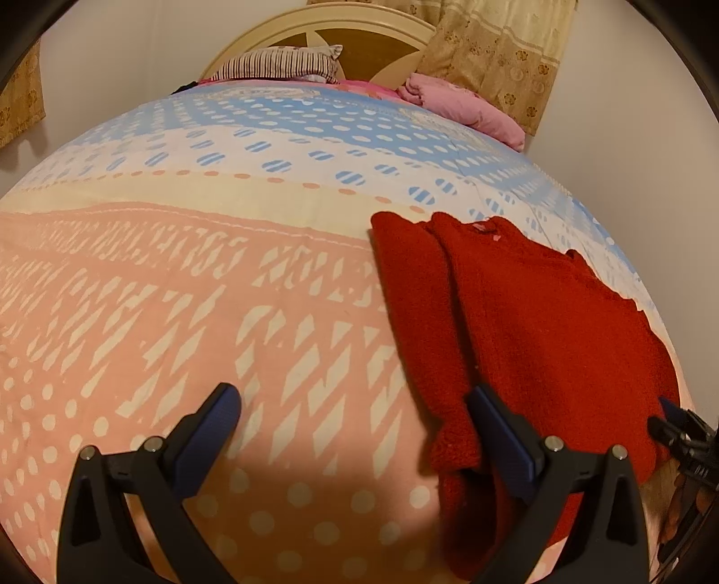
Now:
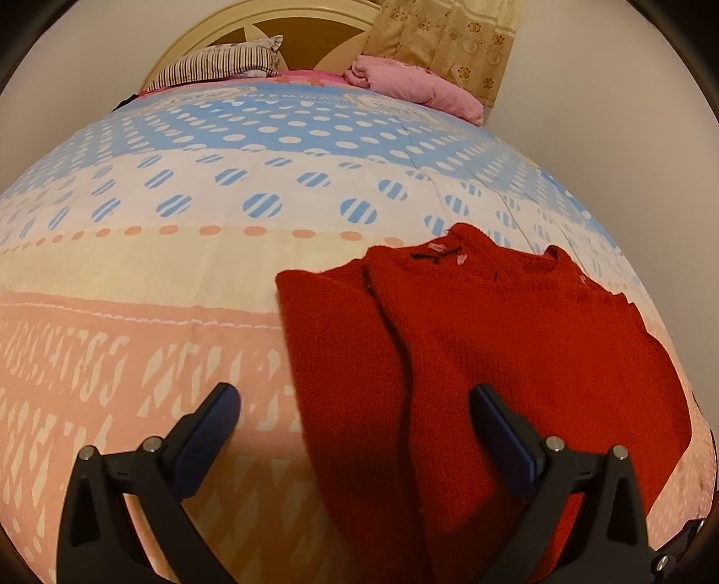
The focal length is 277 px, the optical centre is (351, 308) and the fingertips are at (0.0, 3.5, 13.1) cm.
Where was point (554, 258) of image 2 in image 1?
[571, 257]
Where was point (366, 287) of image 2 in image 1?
[431, 237]
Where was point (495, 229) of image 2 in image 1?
[524, 229]
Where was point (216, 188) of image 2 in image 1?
[311, 160]
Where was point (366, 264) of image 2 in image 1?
[431, 225]
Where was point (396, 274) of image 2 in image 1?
[453, 233]
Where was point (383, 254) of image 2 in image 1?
[444, 218]
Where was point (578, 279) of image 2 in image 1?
[589, 274]
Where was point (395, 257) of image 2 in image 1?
[452, 222]
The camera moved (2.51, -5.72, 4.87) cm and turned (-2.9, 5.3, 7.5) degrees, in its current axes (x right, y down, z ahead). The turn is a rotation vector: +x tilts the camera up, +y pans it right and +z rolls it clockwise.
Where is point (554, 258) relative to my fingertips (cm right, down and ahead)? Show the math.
Match in image 1: (571, 257)
Lens distortion: too large to triangulate
Depth ~ 23.0 cm
Right of the camera ~ 21.2 cm
Down from the camera ~ -5.3 cm
From the fingertips = (right, down, depth) - fingertips = (21.2, -5.3, 23.0) - (0.0, 3.5, 13.1) = (21.2, -8.8, 9.9) cm
If I closed now, would that point be between the fingertips? no
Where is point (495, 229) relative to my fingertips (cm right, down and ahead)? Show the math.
Match in image 1: (524, 229)
Lens distortion: too large to triangulate
Depth ~ 24.5 cm
Right of the camera ~ 14.5 cm
Down from the camera ~ -8.0 cm
From the fingertips = (right, down, depth) - fingertips = (14.5, -8.0, 24.5) - (0.0, 3.5, 13.1) = (14.5, -11.5, 11.4) cm
If I closed now, would that point be between the fingertips? no
